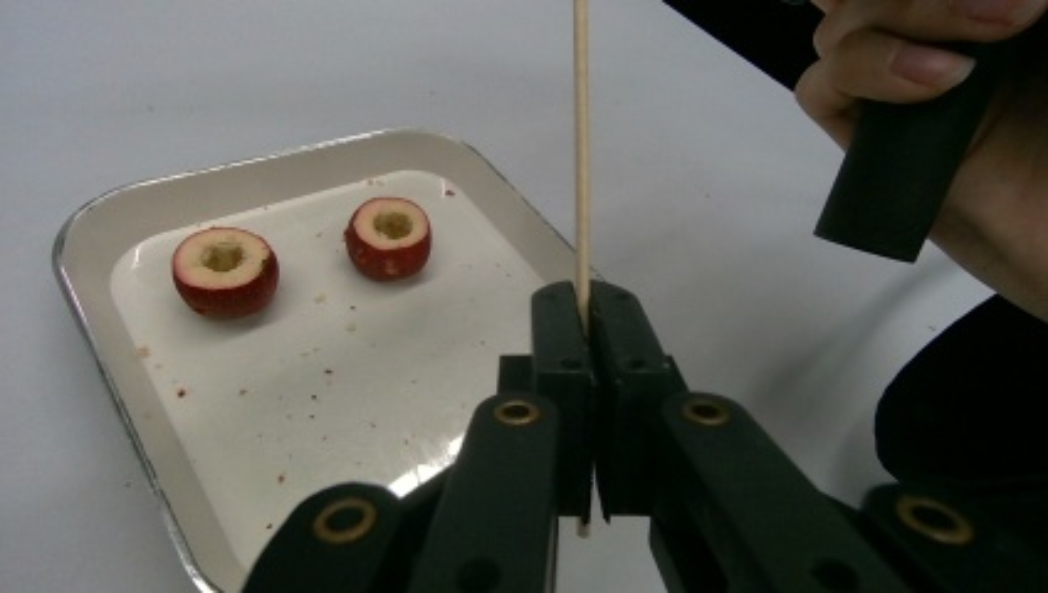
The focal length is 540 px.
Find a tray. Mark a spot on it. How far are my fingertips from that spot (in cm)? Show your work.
Where the fingertips would meet: pixel (570, 332), depth ≈ 11.4 cm
Tray: pixel (292, 401), depth ≈ 16.0 cm
Forward = object depth - fingertip depth = 16.0 - 11.4 = 4.6 cm
Right of the fingertips ≈ -7.9 cm
Down from the fingertips ≈ 2.4 cm
Total distance = sqrt(forward^2 + right^2 + down^2) = sqrt(4.6^2 + (-7.9)^2 + 2.4^2) = 9.5 cm
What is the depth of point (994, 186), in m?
0.13
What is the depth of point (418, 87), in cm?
28.9
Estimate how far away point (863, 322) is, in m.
0.26
